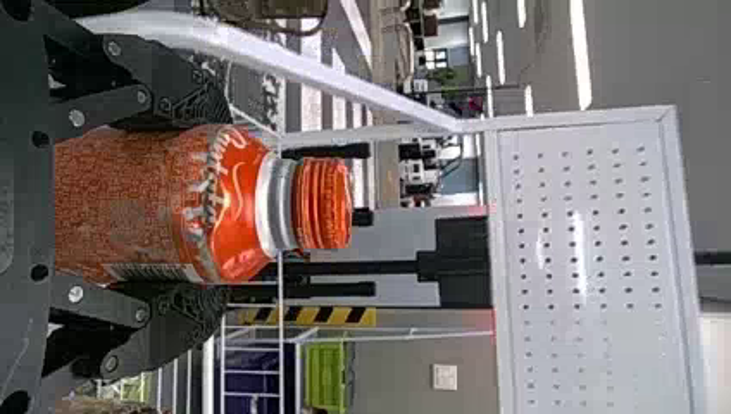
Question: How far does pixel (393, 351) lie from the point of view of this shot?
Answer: Looks like 2009 millimetres.

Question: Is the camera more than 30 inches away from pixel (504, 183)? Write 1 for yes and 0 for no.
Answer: 0

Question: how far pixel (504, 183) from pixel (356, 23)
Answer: roughly 5880 millimetres

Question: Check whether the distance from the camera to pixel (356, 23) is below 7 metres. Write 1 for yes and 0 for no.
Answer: 1

